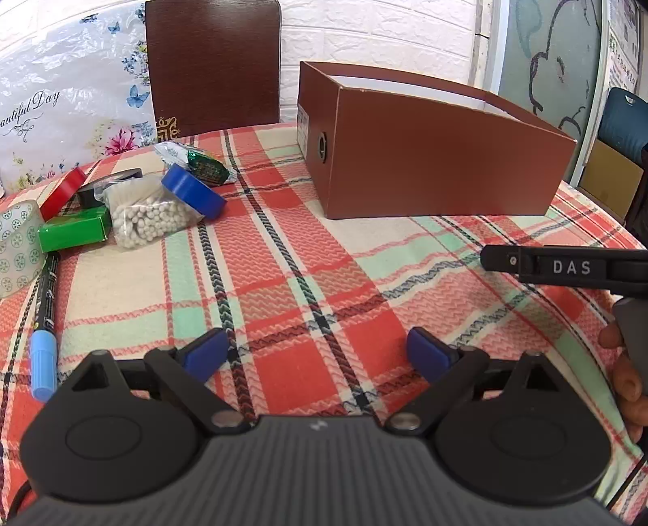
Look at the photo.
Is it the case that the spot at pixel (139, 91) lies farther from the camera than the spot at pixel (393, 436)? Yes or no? Yes.
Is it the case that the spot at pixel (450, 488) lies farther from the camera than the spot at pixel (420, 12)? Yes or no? No.
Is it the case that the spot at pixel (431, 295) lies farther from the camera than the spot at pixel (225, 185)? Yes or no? No.
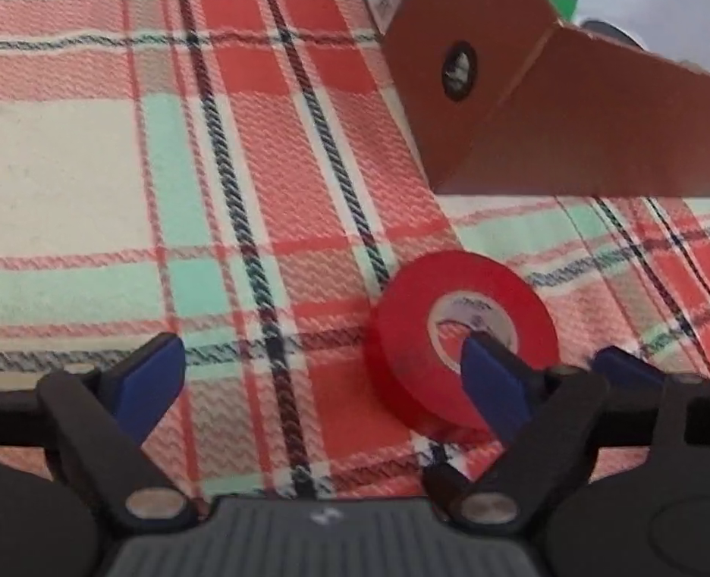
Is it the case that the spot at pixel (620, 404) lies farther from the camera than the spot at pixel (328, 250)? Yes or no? No.
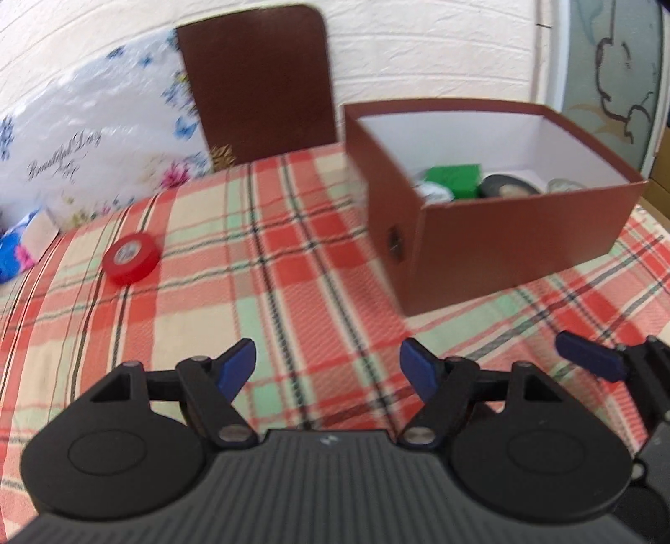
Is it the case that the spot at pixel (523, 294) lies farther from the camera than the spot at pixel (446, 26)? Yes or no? No.
